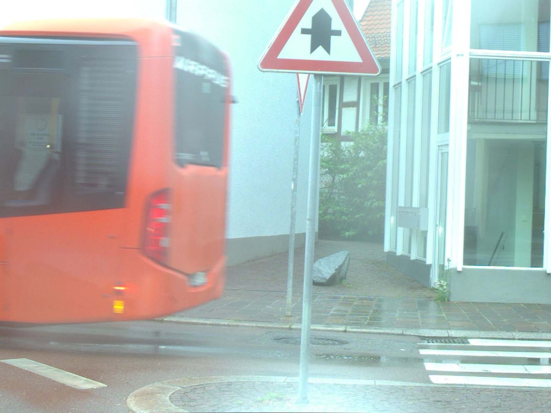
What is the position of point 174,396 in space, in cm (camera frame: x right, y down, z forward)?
(-72, 135, 839)

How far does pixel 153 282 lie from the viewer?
1019 centimetres

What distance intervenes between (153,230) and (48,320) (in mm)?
1252

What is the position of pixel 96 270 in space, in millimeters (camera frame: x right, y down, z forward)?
(-1562, 556, 10298)

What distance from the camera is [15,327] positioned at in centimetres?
1047

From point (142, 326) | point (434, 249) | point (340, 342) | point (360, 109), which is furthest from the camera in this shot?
point (360, 109)

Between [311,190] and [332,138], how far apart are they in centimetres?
180

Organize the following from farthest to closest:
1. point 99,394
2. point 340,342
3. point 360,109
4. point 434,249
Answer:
point 360,109
point 434,249
point 340,342
point 99,394

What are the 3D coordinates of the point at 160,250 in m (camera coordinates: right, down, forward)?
(-0.99, 0.37, 10.19)

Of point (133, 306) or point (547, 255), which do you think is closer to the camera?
point (133, 306)

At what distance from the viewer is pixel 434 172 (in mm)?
18650

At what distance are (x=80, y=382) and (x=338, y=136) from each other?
20.3 m

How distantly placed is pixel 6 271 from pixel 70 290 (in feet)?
2.08

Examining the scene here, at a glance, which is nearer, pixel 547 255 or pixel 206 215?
pixel 206 215

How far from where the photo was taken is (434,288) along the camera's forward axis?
59.1 feet

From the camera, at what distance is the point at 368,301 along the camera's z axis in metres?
16.4

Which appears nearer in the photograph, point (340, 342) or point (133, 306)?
point (133, 306)

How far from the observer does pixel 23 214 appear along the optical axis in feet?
34.1

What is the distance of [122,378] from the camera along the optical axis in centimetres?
937

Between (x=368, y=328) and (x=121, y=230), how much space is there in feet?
14.7

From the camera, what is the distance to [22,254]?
10.4 metres

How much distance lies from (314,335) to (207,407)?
5.18m

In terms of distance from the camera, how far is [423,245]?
18.6 meters
